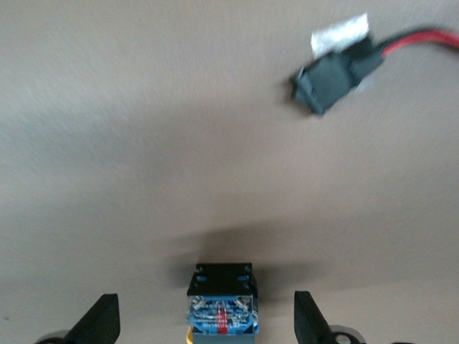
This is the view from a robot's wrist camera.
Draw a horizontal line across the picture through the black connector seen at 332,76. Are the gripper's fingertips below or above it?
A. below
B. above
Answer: A.
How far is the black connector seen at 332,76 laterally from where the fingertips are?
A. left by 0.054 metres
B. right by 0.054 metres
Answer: B.
